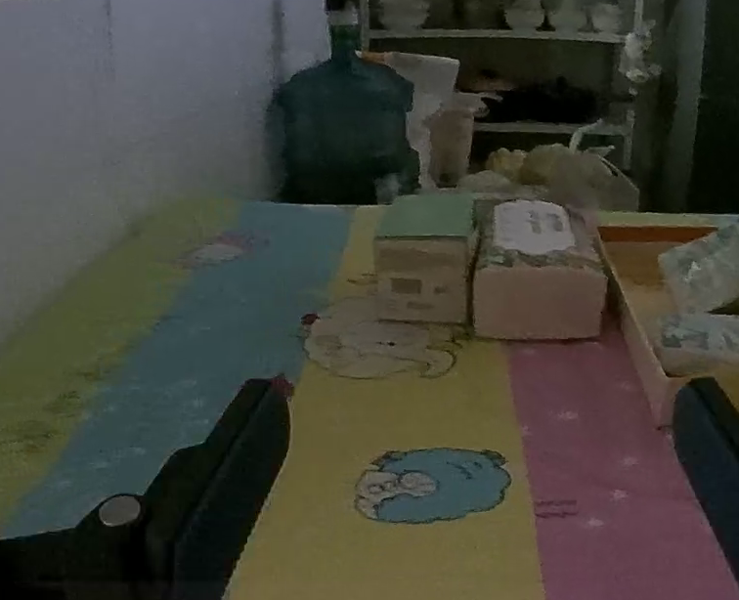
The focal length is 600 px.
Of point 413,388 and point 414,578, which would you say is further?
point 413,388

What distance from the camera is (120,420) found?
33.8 centimetres

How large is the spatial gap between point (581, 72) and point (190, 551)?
238.0cm

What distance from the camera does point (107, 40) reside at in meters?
0.544

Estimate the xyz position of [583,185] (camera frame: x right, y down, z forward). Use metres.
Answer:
(0.450, -0.240, 1.195)

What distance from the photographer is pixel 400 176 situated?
1226mm

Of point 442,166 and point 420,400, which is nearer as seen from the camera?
point 420,400

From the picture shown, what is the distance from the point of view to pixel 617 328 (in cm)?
39.0

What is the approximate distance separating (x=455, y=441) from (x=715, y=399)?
0.223 meters

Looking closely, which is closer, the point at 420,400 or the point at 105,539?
the point at 105,539

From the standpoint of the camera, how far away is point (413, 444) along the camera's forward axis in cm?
31.3

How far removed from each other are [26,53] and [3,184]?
11.3 centimetres

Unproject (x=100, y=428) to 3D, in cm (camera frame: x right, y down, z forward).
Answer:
(-16.4, 8.0, 33.1)

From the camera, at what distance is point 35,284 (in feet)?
1.540

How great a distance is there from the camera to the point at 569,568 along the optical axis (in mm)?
229

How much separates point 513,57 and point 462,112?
0.795 m

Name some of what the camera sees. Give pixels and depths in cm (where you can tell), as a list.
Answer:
- water jug (344, 129)
- green-topped box (422, 256): 39.8 cm
- tissue box (537, 271): 36.6 cm
- pastel cartoon cloth (432, 520): 26.5 cm

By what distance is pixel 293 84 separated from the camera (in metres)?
1.130
